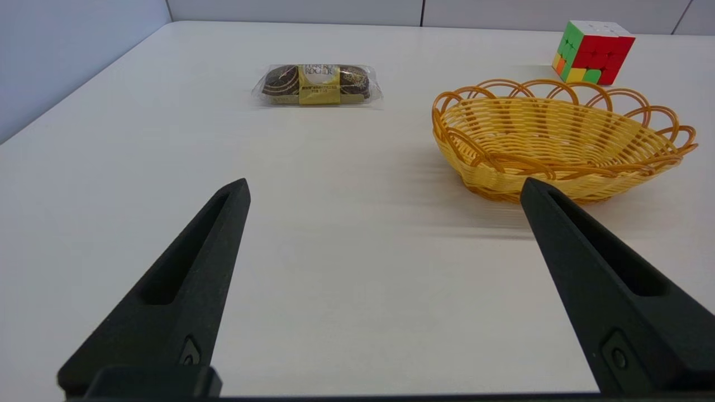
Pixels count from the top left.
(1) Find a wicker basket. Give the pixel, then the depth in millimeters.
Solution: (x=558, y=146), 301 mm
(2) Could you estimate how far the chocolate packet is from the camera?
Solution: Approximately 363 mm
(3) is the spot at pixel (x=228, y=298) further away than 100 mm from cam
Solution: Yep
